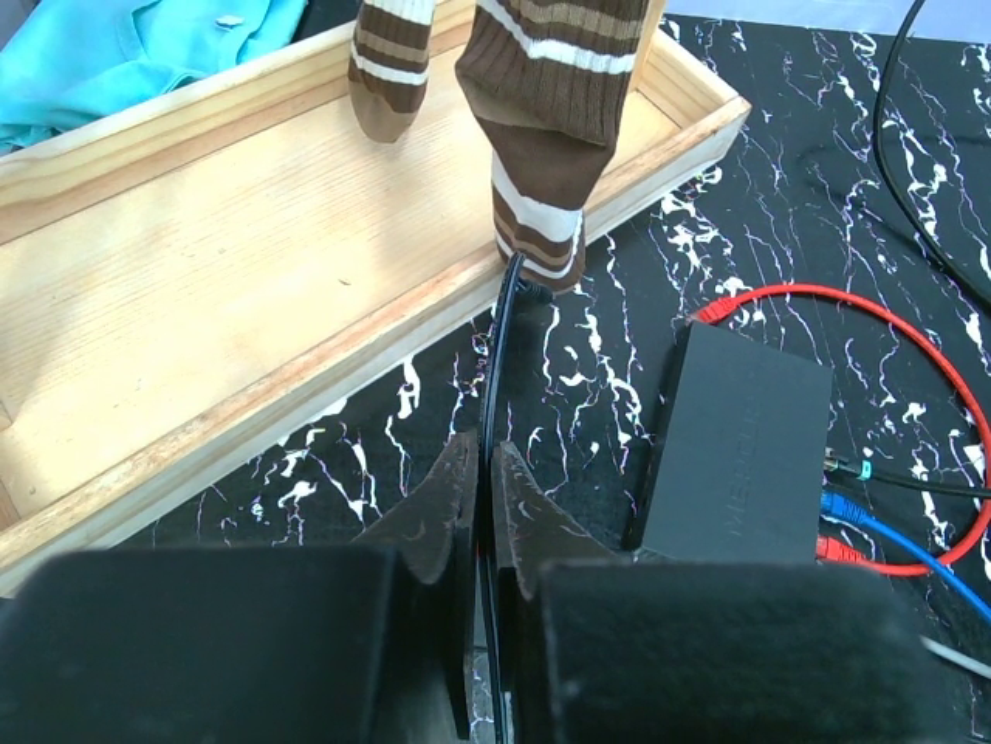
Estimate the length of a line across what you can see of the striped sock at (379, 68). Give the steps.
Real size ≈ 5.3 cm
Edges: (349, 66), (426, 73)
Size in the image = √((426 − 349)² + (73 − 66)²) = 77 px
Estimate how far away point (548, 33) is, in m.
0.218
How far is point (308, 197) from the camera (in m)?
0.435
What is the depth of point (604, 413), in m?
0.393
